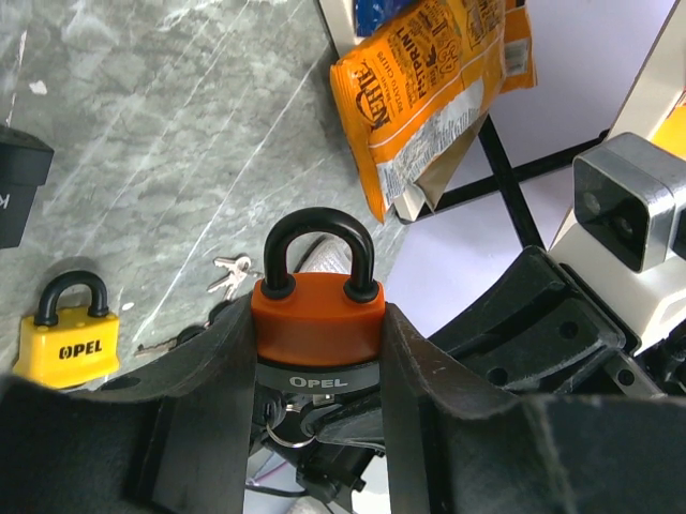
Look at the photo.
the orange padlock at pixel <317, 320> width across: 4 centimetres
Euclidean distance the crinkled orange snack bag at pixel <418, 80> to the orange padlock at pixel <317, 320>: 28 centimetres
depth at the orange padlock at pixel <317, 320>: 13 centimetres
